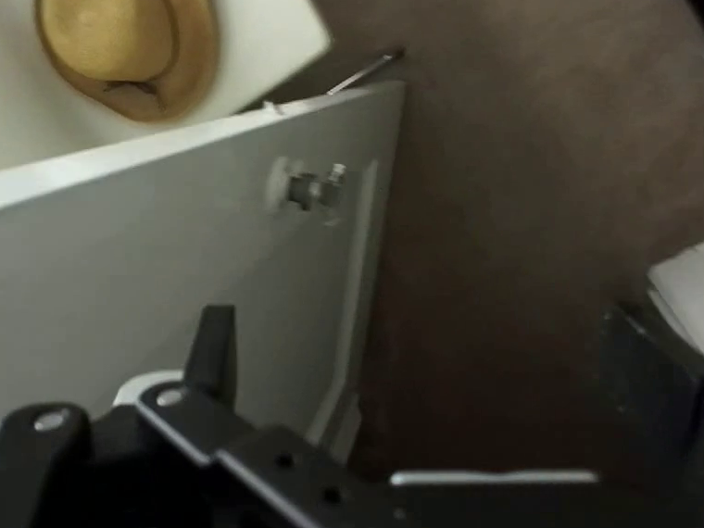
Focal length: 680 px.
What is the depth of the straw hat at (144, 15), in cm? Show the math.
Real size: about 26.0 cm
Edges: (41, 35), (209, 3)
Apparent size = sqrt((209 - 41)^2 + (35 - 3)^2) = 171 px
Depth = focal length * real size / apparent size = 680 * 26.0 / 171 = 103.4 cm
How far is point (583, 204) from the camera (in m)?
1.481
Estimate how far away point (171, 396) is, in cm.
11.5
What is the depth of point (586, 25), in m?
1.387
